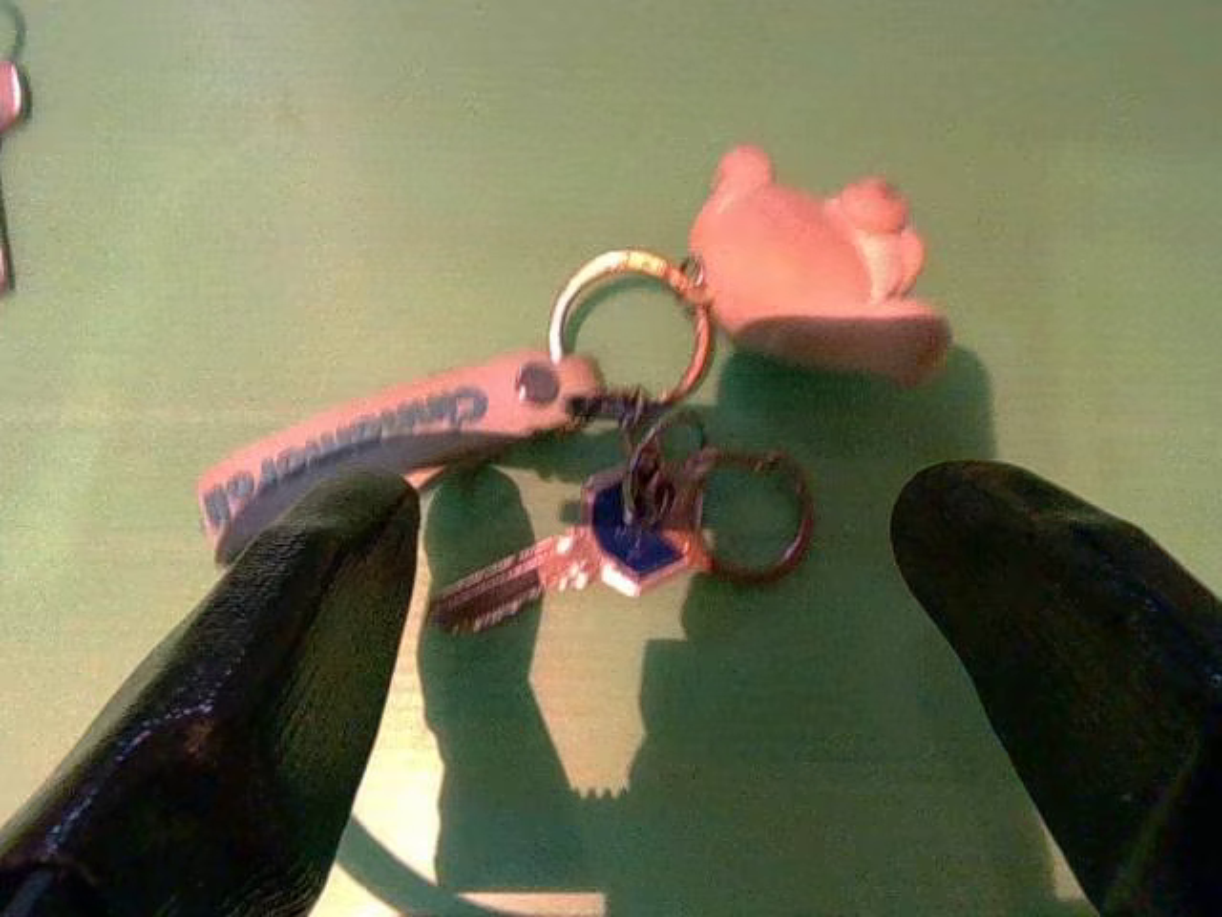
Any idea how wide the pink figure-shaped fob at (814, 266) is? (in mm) Close to 33 mm.
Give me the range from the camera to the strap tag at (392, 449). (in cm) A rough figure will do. That's 11 cm.
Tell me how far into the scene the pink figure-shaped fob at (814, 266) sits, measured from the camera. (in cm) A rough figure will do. The pink figure-shaped fob at (814, 266) sits about 11 cm away.
